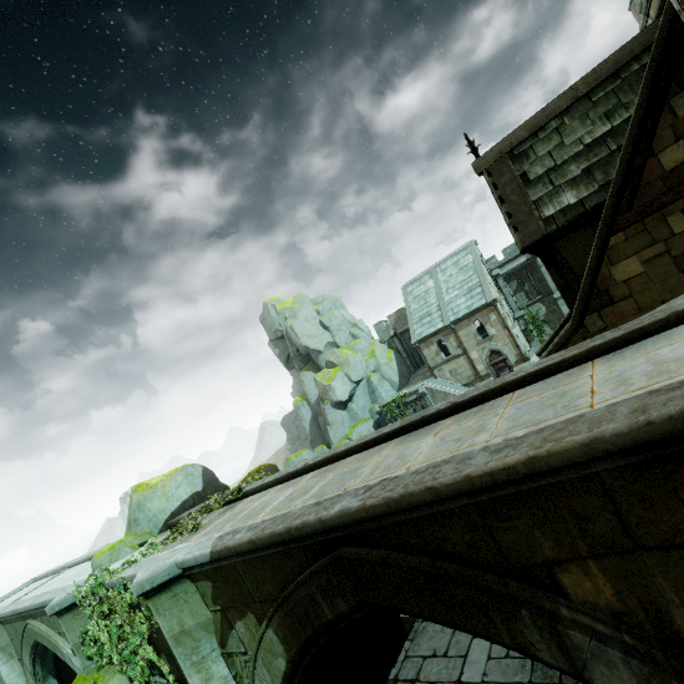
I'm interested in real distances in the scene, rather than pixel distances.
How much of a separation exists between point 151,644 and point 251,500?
11.8 feet

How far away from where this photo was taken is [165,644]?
830 cm

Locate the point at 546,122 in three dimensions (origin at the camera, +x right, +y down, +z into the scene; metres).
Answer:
(5.63, -5.98, 11.04)

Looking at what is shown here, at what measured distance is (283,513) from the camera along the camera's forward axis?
6.09m

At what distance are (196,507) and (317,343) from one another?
106ft

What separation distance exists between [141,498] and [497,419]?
44.5ft

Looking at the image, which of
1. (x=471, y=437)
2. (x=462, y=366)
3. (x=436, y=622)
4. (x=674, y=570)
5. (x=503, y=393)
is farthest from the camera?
(x=462, y=366)

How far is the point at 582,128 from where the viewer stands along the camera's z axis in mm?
10380

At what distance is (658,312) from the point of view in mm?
5848

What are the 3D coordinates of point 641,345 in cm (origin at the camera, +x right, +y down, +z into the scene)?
(428, 7, 553)

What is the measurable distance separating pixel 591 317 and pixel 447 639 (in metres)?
8.45

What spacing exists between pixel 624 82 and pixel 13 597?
3320cm

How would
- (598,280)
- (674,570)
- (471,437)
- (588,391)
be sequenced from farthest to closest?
(598,280)
(471,437)
(588,391)
(674,570)

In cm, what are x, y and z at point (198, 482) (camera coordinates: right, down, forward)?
(-545, 543, 1521)

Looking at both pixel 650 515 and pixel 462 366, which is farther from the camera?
pixel 462 366

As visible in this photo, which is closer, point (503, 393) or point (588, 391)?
point (588, 391)

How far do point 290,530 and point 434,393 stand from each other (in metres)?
32.1

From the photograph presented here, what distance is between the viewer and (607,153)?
9.80m

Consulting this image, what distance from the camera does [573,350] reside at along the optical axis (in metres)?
6.35

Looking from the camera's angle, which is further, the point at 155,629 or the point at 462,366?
the point at 462,366

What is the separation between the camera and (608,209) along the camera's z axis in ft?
29.5

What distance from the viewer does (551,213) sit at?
34.1 feet

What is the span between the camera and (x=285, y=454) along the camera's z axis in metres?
70.4
